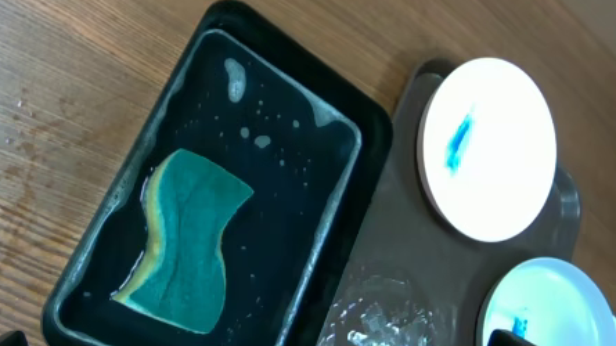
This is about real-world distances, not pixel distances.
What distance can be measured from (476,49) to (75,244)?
1.508 feet

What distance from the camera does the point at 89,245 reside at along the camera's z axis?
0.290 meters

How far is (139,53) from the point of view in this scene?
329 millimetres

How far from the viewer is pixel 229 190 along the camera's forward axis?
34.2cm

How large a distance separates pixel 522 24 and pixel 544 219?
0.776 ft

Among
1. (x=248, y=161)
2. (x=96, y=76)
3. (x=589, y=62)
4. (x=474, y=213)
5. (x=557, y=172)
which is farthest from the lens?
(x=589, y=62)

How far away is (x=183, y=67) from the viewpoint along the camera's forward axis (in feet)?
1.123

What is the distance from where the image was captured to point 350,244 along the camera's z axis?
383 mm

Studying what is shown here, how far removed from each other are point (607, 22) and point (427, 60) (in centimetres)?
31.8

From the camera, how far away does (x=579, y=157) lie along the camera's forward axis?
23.87 inches

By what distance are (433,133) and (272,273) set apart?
0.219 m

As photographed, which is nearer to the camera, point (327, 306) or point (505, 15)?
point (327, 306)

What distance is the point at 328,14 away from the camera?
1.400 ft

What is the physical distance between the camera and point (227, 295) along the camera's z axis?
1.101ft

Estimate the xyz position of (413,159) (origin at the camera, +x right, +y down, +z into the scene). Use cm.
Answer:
(10.2, -1.2, 45.7)

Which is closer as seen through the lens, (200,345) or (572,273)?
(200,345)

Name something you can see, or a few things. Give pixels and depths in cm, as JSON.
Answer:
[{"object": "sponge", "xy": [184, 245], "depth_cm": 31.8}, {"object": "brown tray", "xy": [397, 265], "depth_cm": 43.0}]

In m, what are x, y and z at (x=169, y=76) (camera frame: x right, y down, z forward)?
(-0.106, -0.074, 0.338)
